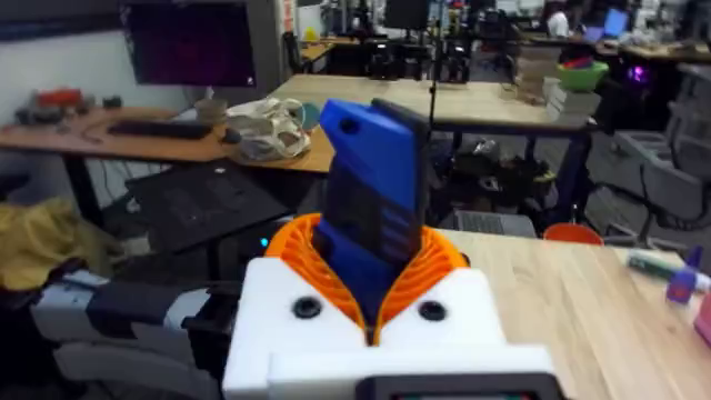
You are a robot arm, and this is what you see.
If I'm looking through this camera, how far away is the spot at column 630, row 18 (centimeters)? 425.0 centimeters
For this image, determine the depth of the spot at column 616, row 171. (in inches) 109.1 inches
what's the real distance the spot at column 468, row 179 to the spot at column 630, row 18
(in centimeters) 319.0 centimeters
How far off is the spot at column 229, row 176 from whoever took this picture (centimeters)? 105.3 centimeters
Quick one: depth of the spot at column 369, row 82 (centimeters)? 264.8 centimeters
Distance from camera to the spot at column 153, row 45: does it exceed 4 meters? No
